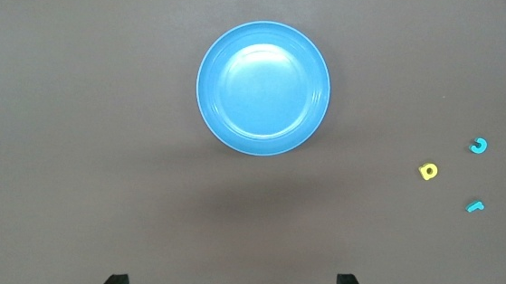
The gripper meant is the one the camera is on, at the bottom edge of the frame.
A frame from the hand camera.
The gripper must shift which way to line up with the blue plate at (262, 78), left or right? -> right
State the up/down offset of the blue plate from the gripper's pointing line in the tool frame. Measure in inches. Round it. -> up 5 inches
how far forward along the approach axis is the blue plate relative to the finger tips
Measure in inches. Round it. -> roughly 15 inches
